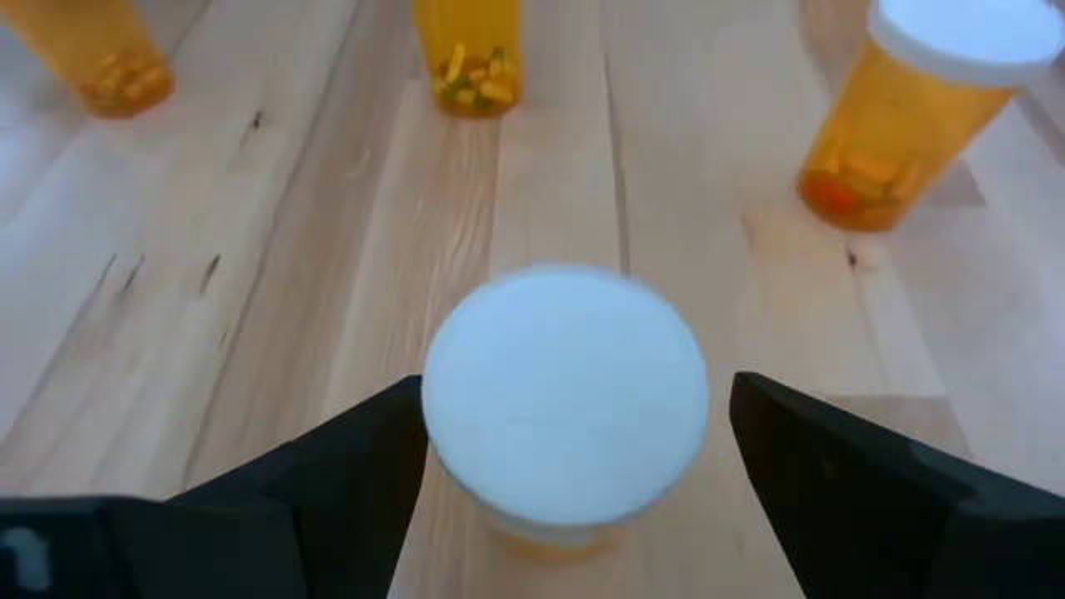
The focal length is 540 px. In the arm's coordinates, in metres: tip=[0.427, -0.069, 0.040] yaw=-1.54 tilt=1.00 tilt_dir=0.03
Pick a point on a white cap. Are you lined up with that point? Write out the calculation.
White cap: pixel (568, 393)
Where the gripper would land if it went straight down: (586, 398)
Error right in the image ≈ -0.005 m
Error up in the image ≈ -0.011 m
Image right, in the arm's axes = (cos(yaw), sin(yaw)) = (cos(-1.54), sin(-1.54)) = (0.031, -1.000)
Image up, in the arm's axes = (-sin(yaw), cos(yaw)) = (1.000, 0.031)
Move = error right × image right + error up × image up = -0.005 × (0.031, -1.000) + (-0.011) × (1.000, 0.031) = (-0.011, 0.005) m
New position = tip + move = (0.427, -0.069) + (-0.011, 0.005) = (0.416, -0.064) m
Length of the move = √((-0.011)² + 0.005²) = 0.012 m
Lined up (within 0.02 m)? 0.012 < 0.02, so yes
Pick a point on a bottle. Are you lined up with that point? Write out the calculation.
Bottle: pixel (956, 52)
Where the gripper would land if it went straight down: (586, 398)
Error right in the image ≈ 0.097 m
Error up in the image ≈ 0.081 m
Image right, in the arm's axes = (cos(yaw), sin(yaw)) = (cos(-1.54), sin(-1.54)) = (0.031, -1.000)
Image up, in the arm's axes = (-sin(yaw), cos(yaw)) = (1.000, 0.031)
Move = error right × image right + error up × image up = 0.097 × (0.031, -1.000) + 0.081 × (1.000, 0.031) = (0.084, -0.094) m
New position = tip + move = (0.427, -0.069) + (0.084, -0.094) = (0.511, -0.163) m
Length of the move = √(0.084² + (-0.094)²) = 0.126 m
Lined up (within 0.02 m)? 0.126 ≥ 0.02, so no
